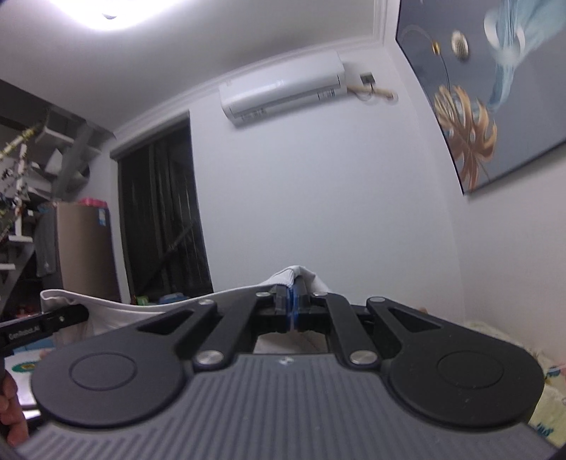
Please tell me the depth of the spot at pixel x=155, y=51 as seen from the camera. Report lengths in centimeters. Approx. 137.4 cm
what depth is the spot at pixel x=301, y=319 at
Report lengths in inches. Approx. 3.6 in
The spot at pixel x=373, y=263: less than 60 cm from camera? No
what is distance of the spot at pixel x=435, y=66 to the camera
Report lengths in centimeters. Approx. 88.0 cm
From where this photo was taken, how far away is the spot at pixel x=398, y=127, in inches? Approx. 57.1 in
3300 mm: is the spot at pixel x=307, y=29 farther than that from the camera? No
